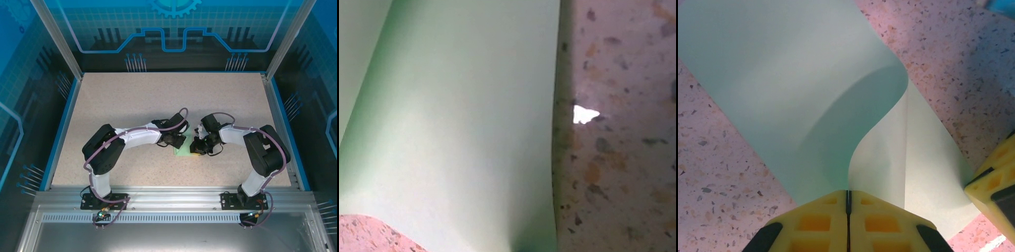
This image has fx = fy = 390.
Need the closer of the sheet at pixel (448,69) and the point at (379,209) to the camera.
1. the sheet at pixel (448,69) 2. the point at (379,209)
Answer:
1
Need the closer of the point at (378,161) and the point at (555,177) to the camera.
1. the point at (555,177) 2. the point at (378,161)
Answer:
1
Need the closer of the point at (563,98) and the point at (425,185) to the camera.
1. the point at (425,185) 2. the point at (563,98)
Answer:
2
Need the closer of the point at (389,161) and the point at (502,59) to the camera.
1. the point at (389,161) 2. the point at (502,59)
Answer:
2
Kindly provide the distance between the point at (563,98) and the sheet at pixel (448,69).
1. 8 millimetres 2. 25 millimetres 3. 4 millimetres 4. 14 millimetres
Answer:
2
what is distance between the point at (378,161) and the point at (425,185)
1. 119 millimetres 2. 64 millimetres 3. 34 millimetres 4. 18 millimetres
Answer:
4
